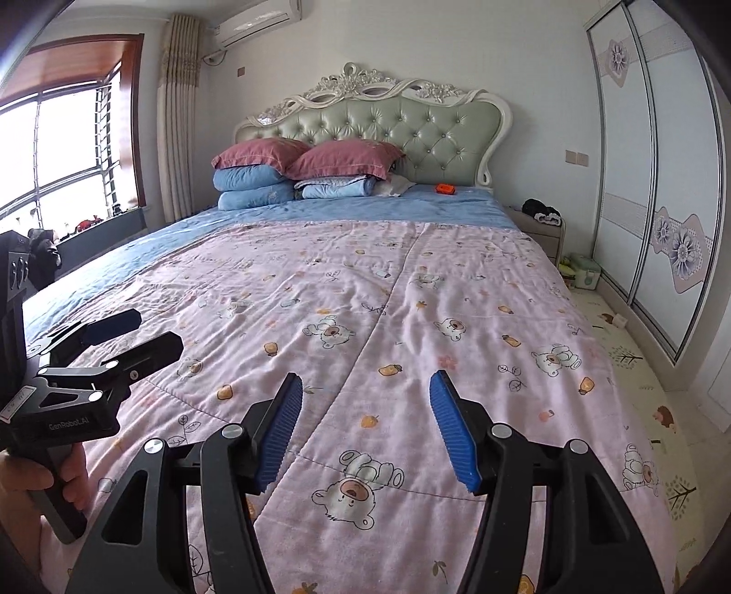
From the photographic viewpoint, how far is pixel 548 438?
0.536ft

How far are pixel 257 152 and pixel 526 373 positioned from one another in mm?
1793

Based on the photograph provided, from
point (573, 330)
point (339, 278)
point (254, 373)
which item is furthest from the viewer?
point (339, 278)

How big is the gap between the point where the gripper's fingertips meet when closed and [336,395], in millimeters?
108

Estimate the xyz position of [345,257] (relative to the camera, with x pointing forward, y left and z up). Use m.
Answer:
(0.520, 0.035, 0.093)

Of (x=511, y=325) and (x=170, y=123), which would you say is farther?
(x=170, y=123)

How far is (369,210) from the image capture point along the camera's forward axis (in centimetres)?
104.1

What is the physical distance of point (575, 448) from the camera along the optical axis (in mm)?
61

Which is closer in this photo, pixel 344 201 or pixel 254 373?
pixel 254 373

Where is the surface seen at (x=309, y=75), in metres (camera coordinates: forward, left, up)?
(1.575, 0.418, 1.781)

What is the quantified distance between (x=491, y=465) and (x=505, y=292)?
36.2 cm

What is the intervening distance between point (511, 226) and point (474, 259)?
42.5cm

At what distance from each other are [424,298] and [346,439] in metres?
0.228

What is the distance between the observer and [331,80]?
1.545 metres

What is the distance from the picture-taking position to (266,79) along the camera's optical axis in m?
1.662

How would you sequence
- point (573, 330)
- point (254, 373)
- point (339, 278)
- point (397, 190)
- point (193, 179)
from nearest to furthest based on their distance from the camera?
point (254, 373), point (573, 330), point (339, 278), point (397, 190), point (193, 179)

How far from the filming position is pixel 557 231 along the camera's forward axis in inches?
52.21

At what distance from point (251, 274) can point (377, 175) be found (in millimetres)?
1082

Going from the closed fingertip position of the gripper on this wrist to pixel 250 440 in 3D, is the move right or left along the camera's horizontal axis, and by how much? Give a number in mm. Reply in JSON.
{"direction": "left", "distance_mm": 36}

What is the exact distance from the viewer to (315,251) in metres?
0.558

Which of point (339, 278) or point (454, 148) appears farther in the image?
point (454, 148)

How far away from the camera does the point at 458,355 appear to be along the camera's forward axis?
0.861ft

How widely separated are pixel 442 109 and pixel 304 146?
94.5cm

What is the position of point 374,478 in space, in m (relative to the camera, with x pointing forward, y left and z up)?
(0.156, -0.007, -0.109)

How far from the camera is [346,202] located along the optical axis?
4.174ft

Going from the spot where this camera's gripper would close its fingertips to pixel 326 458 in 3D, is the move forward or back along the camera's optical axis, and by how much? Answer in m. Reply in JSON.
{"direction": "forward", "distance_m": 0.042}

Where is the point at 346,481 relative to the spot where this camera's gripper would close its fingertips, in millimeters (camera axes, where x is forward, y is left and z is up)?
(26, 13, -75)
